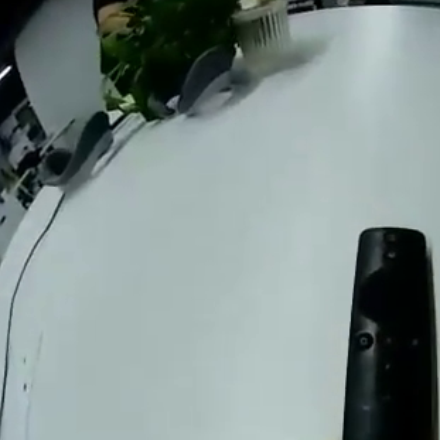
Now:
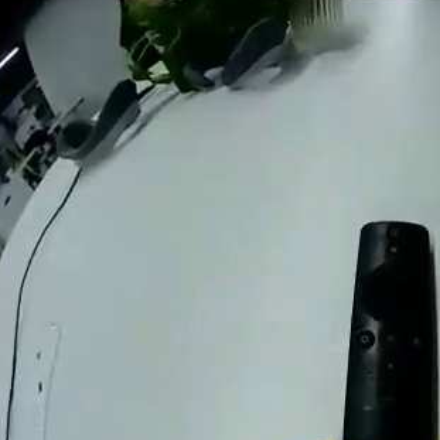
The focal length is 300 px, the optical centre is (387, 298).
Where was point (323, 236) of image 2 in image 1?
[230, 245]
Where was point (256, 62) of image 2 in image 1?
[206, 89]
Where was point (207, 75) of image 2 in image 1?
[168, 104]
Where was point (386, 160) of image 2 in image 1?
[297, 171]
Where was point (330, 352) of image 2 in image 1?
[222, 345]
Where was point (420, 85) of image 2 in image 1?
[351, 95]
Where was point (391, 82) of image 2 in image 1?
[324, 96]
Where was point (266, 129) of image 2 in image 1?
[207, 152]
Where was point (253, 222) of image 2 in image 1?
[182, 237]
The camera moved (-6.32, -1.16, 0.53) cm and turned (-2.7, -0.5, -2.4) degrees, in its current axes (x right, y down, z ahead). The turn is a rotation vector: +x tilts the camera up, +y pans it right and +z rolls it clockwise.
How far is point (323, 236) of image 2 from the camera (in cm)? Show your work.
In image 1: (230, 245)
Lens distortion: too large to triangulate
Estimated depth ≈ 17.1 cm
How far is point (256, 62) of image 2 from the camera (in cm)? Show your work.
In image 1: (206, 89)
Lens distortion: too large to triangulate
Estimated depth ≈ 24.8 cm
